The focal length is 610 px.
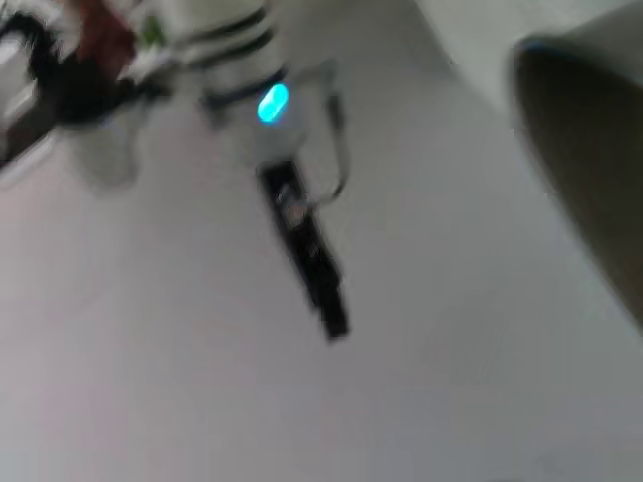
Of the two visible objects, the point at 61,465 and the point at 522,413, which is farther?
the point at 61,465

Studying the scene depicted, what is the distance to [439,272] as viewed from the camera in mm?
576

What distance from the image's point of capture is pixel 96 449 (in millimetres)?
620

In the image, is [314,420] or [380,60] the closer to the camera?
[314,420]

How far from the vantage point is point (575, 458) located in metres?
0.469

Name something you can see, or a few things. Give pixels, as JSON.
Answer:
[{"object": "blue ring", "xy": [273, 103]}]

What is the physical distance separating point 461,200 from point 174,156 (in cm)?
37.1

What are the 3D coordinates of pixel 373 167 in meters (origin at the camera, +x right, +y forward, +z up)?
(0.063, 0.657, 0.082)

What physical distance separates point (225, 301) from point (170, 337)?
0.070 meters

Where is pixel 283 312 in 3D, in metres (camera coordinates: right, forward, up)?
(-0.031, 0.617, -0.070)

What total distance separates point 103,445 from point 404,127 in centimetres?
45.4

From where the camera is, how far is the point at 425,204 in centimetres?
61.5

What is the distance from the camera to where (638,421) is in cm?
46.7

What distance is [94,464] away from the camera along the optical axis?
24.09 inches

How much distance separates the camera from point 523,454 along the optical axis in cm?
48.3

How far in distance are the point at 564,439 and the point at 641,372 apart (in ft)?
0.264

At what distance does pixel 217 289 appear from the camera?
65.9cm

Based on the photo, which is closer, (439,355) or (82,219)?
(439,355)
